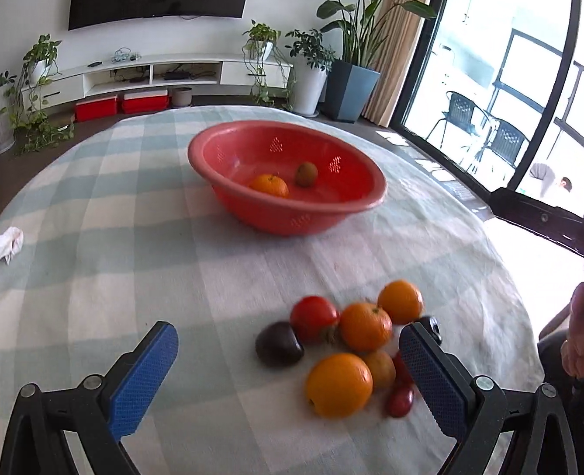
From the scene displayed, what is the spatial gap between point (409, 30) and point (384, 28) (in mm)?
249

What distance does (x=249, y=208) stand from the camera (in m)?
0.21

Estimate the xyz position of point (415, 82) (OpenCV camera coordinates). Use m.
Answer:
(1.235, -1.567, 2.176)

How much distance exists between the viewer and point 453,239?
32.2cm

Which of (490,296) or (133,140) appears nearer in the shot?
(490,296)

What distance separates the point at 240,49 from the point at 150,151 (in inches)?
79.49

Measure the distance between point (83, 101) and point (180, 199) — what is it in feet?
6.52

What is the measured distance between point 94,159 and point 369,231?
1.200 feet

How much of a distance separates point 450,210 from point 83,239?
0.49 m

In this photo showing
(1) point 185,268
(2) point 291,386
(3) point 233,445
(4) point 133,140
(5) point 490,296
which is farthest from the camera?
(4) point 133,140

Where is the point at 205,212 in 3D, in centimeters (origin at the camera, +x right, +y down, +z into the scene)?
(-8.4, -2.5, 25.3)

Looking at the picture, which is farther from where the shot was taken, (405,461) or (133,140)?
(133,140)

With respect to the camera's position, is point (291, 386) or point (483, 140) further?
point (483, 140)

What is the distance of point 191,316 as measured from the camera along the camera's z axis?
0.17 metres

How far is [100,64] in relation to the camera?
49.13 inches

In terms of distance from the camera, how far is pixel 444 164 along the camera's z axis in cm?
210.8

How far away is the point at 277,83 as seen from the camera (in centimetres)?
179.5

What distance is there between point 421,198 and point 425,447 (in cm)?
35.1

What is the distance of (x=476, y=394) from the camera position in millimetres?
57

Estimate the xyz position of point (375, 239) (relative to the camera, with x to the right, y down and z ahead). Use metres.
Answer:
(0.090, 0.001, 0.280)

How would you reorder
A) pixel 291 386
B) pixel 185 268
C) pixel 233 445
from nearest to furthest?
pixel 233 445
pixel 291 386
pixel 185 268

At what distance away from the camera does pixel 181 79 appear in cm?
159.3

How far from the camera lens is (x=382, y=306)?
194mm
